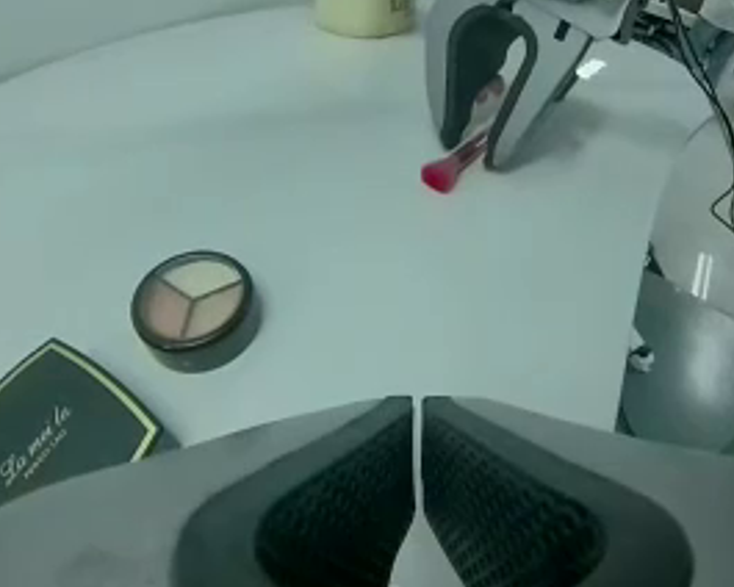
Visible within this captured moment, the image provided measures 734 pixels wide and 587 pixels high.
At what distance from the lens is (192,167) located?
9.60 inches

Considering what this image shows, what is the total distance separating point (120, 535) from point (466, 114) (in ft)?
0.896

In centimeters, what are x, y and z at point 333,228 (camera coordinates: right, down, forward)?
(-1.8, -3.4, 21.6)

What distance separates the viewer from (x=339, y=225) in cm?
21.8

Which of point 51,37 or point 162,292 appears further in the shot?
point 51,37

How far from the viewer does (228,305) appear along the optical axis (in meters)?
0.165

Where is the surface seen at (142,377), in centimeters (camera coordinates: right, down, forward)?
(-8.8, 3.6, 16.1)

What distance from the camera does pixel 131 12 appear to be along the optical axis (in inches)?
14.47

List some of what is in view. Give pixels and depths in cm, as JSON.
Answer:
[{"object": "compact", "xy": [45, 433], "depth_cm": 12.5}]

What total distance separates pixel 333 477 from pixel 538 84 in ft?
0.720

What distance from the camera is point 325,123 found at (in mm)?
283

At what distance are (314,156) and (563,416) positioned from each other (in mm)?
203

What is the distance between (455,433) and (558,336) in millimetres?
104

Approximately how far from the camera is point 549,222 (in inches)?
8.89

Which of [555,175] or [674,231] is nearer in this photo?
[555,175]

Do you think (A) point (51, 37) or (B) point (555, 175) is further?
(A) point (51, 37)

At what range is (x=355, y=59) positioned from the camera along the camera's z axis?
0.362m

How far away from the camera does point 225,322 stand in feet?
0.528
